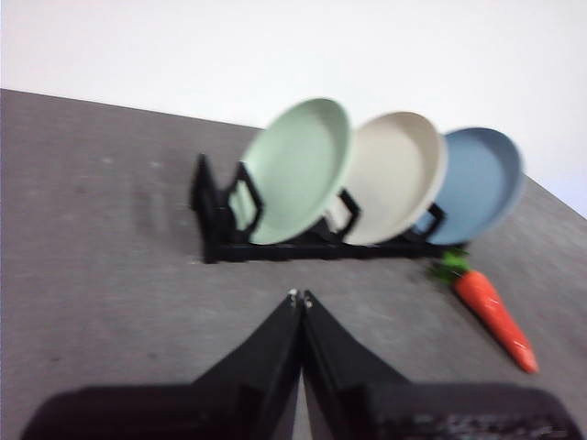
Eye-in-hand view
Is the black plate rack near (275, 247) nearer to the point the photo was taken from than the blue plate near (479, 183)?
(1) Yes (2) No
1
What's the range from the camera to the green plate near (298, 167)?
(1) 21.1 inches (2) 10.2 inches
1
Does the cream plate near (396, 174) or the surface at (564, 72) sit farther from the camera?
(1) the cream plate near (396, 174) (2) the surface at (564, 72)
2
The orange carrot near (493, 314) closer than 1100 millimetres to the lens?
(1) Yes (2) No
1
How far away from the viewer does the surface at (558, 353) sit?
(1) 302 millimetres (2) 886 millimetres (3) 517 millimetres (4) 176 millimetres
3
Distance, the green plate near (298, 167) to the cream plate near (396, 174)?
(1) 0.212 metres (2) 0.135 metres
2
